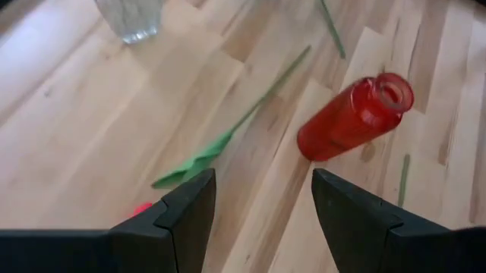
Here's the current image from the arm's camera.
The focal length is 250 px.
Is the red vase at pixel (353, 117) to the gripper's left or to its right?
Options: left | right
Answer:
right
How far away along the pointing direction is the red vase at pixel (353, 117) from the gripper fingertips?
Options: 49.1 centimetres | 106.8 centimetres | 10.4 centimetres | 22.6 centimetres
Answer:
10.4 centimetres
